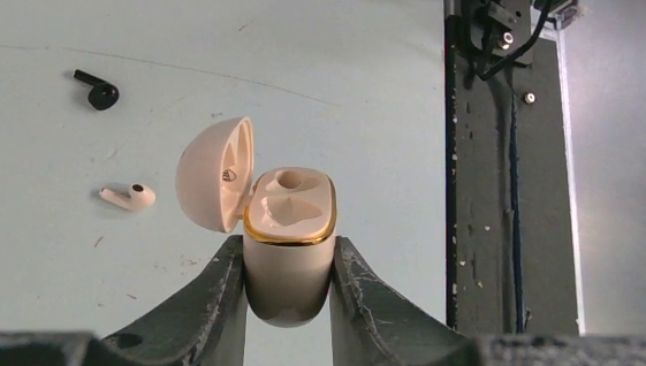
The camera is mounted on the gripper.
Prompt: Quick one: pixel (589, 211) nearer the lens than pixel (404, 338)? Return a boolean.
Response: False

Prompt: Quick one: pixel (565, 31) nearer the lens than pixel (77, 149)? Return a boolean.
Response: False

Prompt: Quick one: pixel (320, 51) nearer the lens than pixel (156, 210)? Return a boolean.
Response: False

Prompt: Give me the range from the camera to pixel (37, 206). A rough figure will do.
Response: 11 inches

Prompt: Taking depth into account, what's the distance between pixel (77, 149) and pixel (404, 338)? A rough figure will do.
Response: 11 inches

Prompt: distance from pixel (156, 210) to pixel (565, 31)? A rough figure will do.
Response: 17 inches

